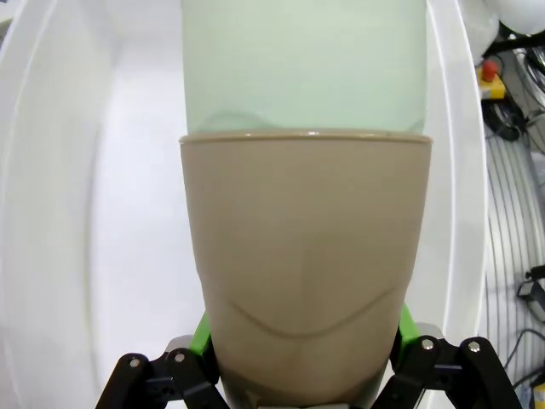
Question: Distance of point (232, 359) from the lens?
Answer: 8.9 cm

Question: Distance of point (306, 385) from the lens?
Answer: 8.3 cm

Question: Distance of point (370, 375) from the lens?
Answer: 9.2 cm

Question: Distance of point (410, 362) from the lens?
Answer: 8.3 cm

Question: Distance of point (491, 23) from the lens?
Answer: 34.8 cm

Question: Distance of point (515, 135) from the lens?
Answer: 61.0 cm

